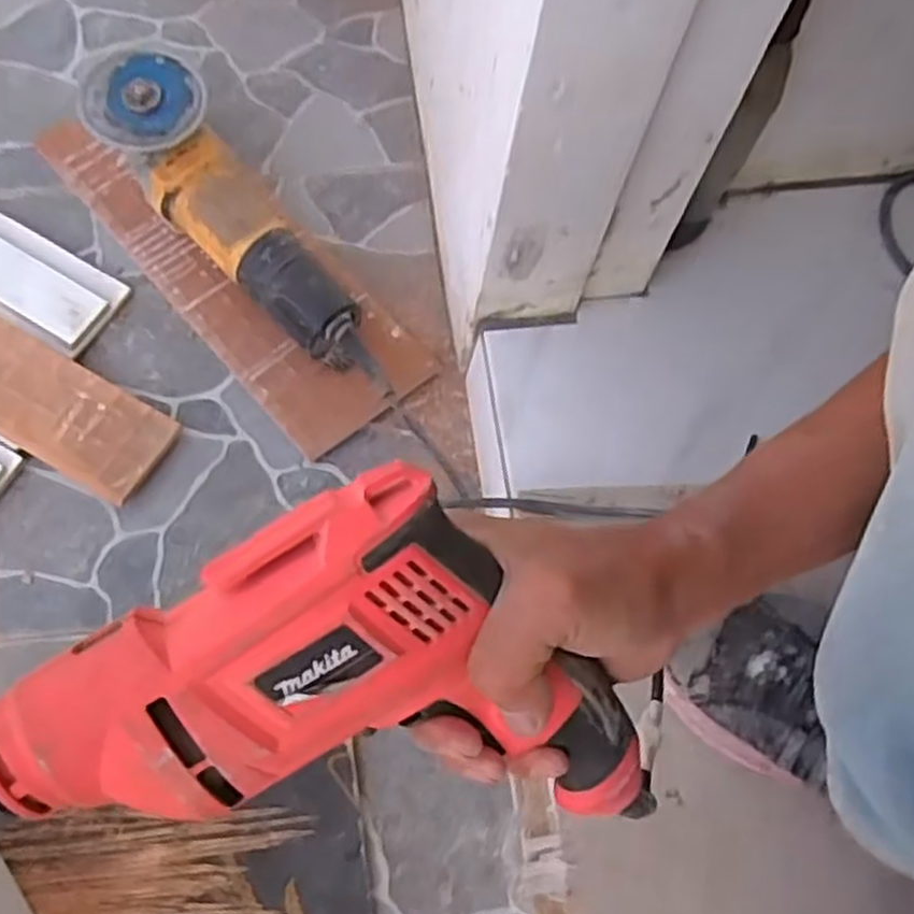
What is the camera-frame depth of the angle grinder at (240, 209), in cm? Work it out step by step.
Opposite edges: (111, 53), (383, 394)
Real size across the line of sight: about 34.4 cm
Size in pixels = sqrt((383 - 111)^2 + (394 - 53)^2) = 436 px
Focal length: about 860 px
Distance from the camera = focal length * real size / size in pixels = 860 * 34.4 / 436 = 67.9 cm
